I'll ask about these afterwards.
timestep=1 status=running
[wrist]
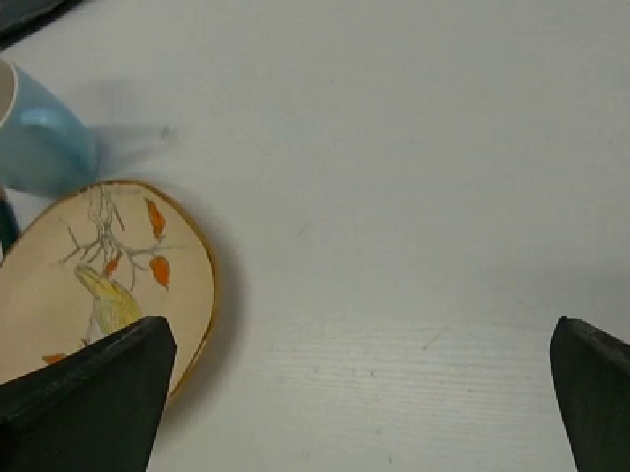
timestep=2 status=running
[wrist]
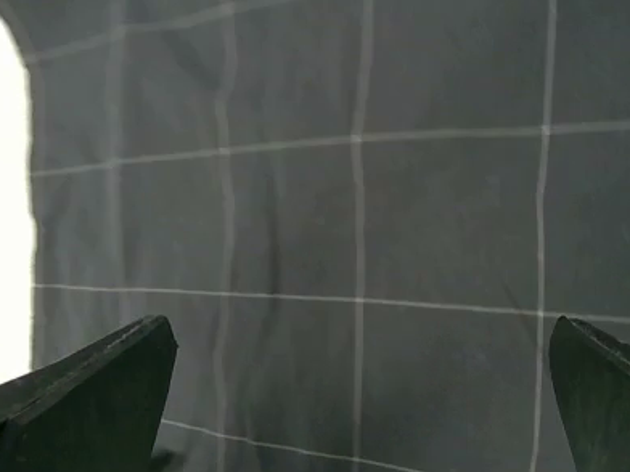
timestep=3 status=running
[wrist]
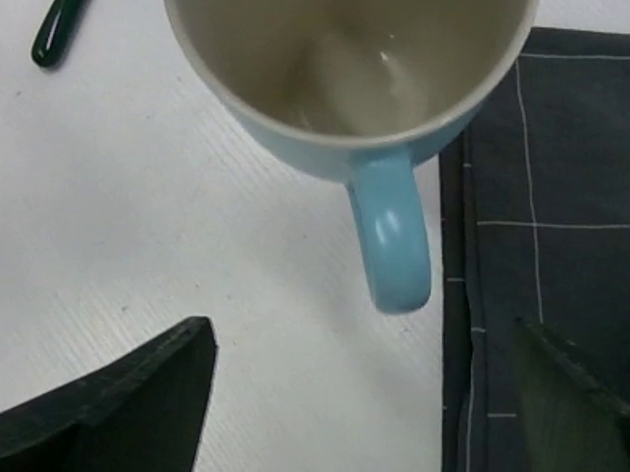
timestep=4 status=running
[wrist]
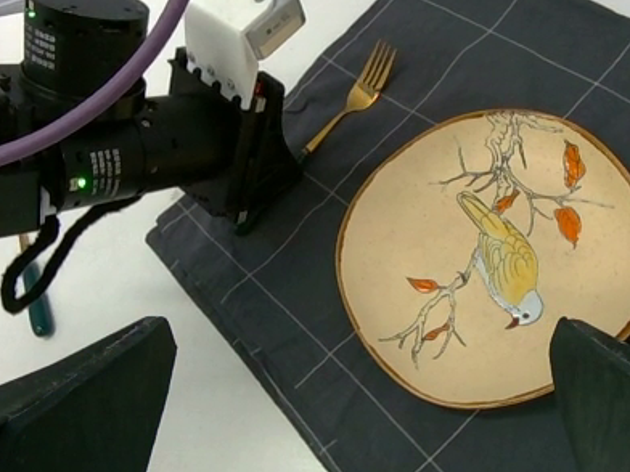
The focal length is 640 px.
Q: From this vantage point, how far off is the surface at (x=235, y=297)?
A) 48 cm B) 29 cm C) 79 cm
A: A
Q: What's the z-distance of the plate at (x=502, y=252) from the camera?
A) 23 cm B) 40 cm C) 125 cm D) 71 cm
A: B
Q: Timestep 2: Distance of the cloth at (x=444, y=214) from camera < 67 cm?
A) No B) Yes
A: B
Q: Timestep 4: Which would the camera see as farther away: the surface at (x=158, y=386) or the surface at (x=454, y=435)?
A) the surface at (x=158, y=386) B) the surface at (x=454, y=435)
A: B
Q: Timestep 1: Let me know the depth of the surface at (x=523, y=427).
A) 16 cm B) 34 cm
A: B
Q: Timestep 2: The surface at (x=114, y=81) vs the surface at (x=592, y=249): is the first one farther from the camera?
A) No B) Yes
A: B
